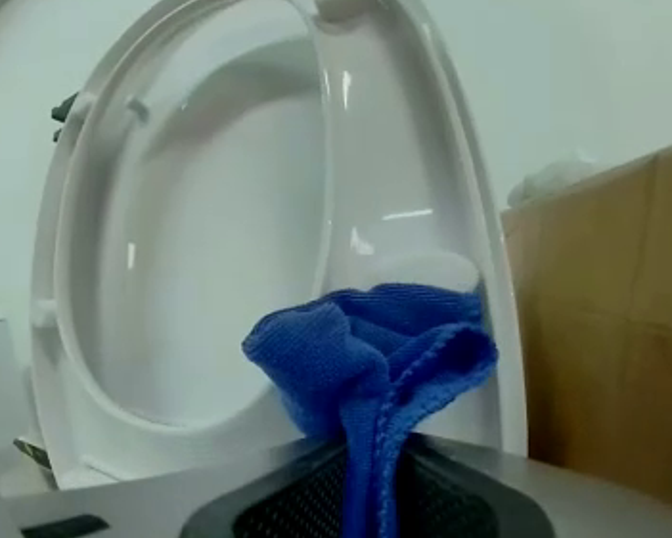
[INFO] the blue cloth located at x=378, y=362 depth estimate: 0.100 metres
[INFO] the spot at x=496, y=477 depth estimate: 0.055 metres
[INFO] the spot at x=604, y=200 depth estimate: 0.090 metres
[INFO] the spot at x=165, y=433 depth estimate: 0.205 metres
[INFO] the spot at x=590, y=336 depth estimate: 0.094 metres
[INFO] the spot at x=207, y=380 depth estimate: 0.217 metres
